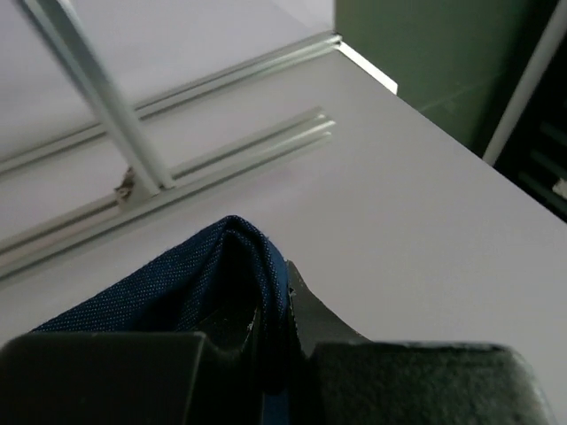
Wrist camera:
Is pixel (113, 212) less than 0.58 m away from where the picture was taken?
yes
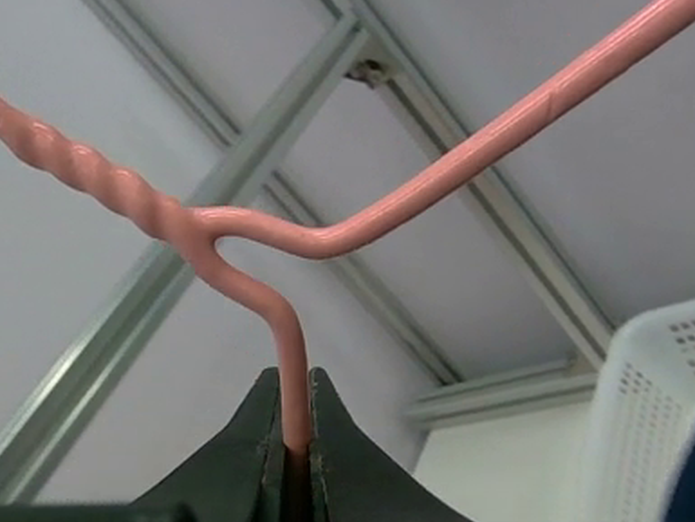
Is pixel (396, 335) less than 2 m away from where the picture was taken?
yes
